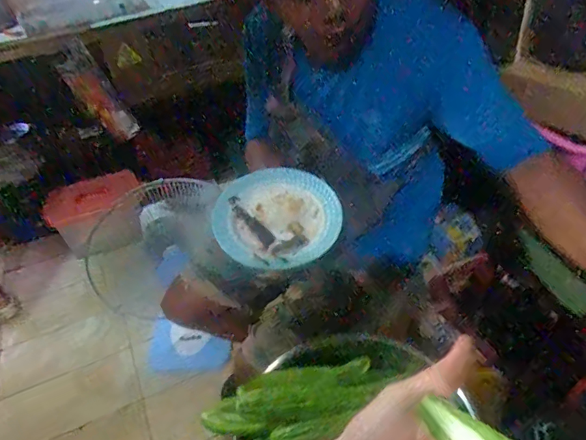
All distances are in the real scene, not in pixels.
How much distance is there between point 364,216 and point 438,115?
0.205m

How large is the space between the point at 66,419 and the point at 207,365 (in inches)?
16.17

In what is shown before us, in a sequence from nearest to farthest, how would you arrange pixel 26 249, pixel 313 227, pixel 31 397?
pixel 313 227
pixel 31 397
pixel 26 249

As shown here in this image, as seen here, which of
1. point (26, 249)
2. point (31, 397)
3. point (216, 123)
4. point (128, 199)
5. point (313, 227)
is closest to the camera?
point (313, 227)

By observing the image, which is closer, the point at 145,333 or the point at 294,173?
the point at 294,173

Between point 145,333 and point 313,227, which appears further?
point 145,333

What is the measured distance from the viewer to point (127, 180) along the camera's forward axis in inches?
44.08

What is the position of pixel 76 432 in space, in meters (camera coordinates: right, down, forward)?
(-0.590, 0.579, 1.252)

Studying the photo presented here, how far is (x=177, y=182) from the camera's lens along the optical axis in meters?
1.097

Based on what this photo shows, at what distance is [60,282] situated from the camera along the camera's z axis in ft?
4.941

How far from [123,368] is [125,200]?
1.659 feet

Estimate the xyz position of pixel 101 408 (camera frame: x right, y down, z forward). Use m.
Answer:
(-0.539, 0.531, 1.290)

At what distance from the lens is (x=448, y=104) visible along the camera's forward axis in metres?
0.716

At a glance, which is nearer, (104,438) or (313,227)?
(313,227)

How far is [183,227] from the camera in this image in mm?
1250

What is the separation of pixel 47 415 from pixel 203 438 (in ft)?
1.561

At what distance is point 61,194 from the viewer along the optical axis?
1.266 m

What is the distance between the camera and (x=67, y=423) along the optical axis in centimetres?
126.8

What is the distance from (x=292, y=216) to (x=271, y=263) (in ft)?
0.290

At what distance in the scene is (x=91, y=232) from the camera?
55.17 inches

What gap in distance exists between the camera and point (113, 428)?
1.269m

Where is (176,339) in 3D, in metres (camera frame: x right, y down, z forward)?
(-0.341, 0.351, 1.344)

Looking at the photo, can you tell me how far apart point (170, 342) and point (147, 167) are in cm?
55.1
